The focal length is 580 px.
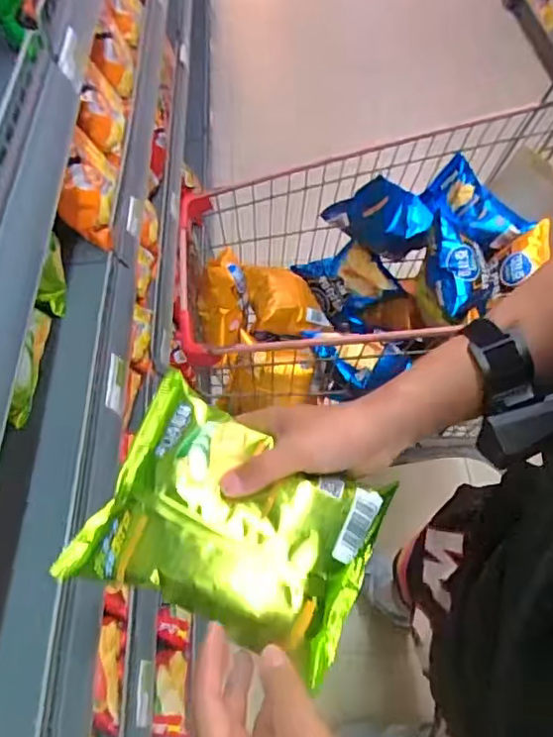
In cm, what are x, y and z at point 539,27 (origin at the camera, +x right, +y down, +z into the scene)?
(91.1, -118.2, 200.9)

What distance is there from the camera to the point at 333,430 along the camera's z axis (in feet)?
1.310

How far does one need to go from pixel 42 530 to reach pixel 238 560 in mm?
588

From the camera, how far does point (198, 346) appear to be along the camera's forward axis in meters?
0.820

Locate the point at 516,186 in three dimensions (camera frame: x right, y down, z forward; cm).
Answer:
(44.0, -33.3, 106.2)

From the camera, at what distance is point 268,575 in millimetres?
379

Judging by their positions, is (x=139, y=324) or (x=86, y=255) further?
(x=139, y=324)

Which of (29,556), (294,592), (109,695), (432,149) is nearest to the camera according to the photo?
(294,592)

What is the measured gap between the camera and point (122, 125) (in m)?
0.959

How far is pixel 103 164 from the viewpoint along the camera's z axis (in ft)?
2.833

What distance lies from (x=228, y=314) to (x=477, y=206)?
1.515 feet

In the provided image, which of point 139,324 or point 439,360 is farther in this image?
point 139,324

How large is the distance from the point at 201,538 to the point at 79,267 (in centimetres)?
60.0

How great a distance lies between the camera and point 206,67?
2.050 meters

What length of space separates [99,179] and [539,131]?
2.389ft

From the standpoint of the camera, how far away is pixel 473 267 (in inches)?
34.60

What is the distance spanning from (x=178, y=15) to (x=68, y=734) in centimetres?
177.2

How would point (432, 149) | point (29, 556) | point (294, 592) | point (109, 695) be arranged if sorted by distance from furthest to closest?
point (432, 149), point (29, 556), point (109, 695), point (294, 592)

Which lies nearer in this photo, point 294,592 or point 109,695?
point 294,592

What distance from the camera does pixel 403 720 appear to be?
1115mm

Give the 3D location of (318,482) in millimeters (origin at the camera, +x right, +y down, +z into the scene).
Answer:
(30, 80, 407)

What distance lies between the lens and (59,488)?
0.887 m

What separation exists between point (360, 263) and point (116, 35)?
0.580 meters
